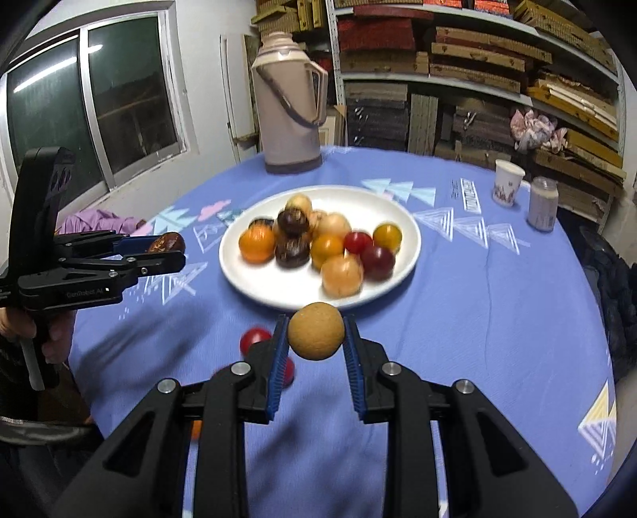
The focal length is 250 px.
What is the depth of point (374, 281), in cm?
26.0
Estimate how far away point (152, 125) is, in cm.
106.9
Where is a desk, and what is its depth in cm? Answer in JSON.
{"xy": [478, 319], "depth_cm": 21.3}
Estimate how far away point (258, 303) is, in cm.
26.6
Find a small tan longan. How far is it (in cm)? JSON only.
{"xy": [315, 336], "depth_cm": 10.4}
